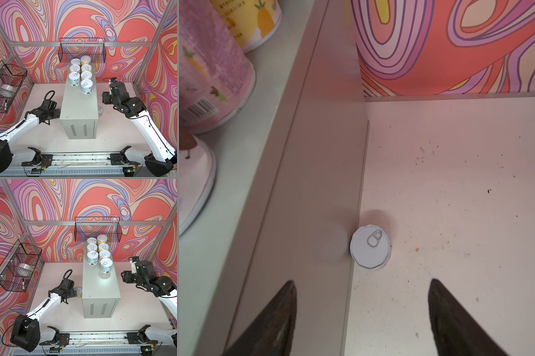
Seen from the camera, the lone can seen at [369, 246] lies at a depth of thirty-seven centimetres.
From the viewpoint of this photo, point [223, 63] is thirteen centimetres away.
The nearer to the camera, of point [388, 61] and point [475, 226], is point [475, 226].
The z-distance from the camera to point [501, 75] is fifty-one centimetres.
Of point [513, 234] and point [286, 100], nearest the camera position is point [286, 100].
